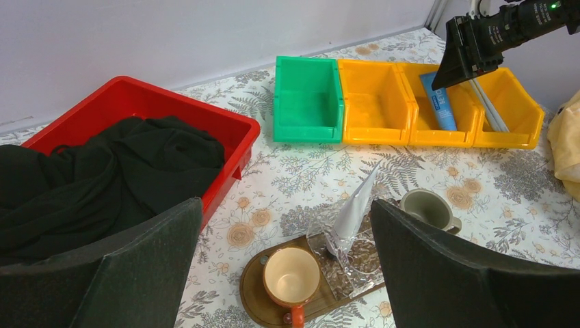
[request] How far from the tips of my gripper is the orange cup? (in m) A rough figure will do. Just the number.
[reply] 0.20
